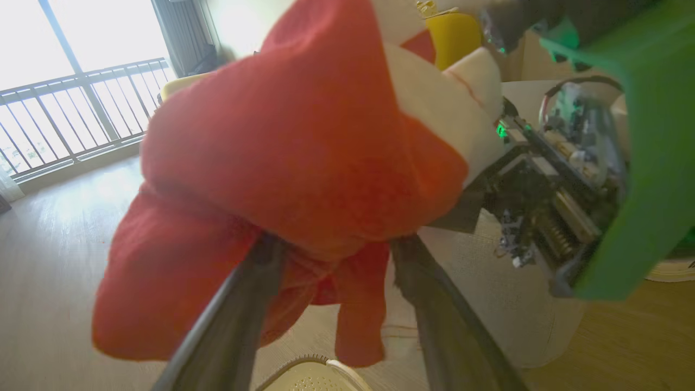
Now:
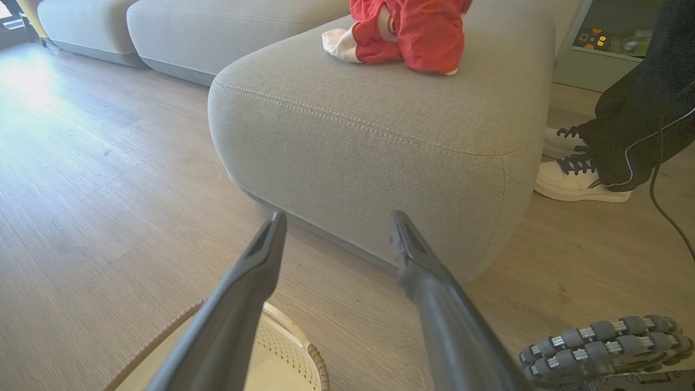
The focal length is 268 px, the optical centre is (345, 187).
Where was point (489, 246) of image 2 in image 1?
[553, 329]
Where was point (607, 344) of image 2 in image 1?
out of view
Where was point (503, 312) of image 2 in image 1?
out of view
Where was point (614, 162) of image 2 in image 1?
out of view
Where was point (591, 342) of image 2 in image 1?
out of view
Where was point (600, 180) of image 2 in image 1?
out of view
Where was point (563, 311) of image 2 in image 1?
out of view
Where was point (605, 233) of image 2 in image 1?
out of view
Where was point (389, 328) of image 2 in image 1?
out of view
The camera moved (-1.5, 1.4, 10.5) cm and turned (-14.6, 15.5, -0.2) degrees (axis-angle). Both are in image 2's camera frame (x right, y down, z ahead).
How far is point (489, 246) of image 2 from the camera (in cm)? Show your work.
Same point in image 1: (553, 329)
Lens distortion: too large to triangulate
Estimated depth ~ 35.4 cm
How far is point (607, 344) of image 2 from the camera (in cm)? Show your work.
Same point in image 1: out of view, so can't triangulate
Estimated depth ~ 28.1 cm
